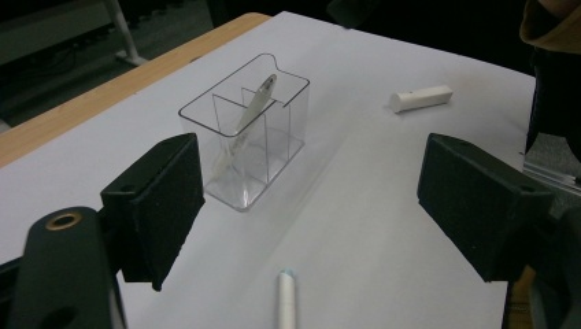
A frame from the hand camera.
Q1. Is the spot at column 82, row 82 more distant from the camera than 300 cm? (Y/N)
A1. N

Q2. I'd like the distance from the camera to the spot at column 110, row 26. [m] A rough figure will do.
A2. 2.05 m or so.

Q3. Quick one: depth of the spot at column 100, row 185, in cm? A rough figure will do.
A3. 32 cm or so.

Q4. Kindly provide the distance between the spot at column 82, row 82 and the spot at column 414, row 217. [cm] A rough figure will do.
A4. Somewhere around 194 cm.

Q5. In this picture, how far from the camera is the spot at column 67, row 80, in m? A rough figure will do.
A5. The depth is 1.67 m.

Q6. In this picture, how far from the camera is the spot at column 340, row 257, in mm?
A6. It's 265 mm away.

